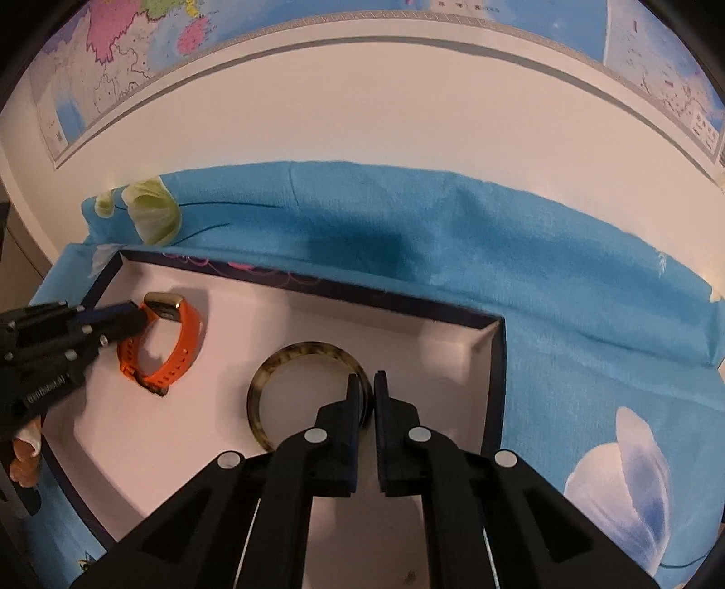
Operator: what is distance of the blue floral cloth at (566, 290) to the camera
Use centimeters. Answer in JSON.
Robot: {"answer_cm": 16.4}
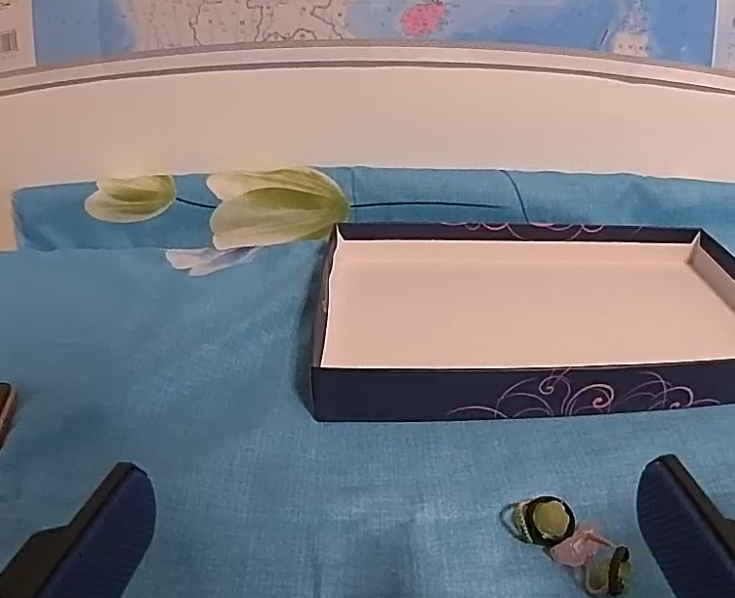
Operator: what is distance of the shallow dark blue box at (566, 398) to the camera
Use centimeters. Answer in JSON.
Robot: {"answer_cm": 28.4}
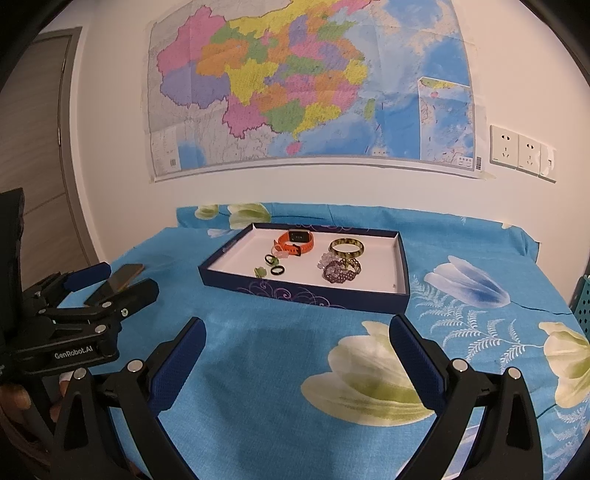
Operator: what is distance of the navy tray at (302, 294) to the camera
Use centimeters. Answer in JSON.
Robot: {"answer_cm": 27.7}
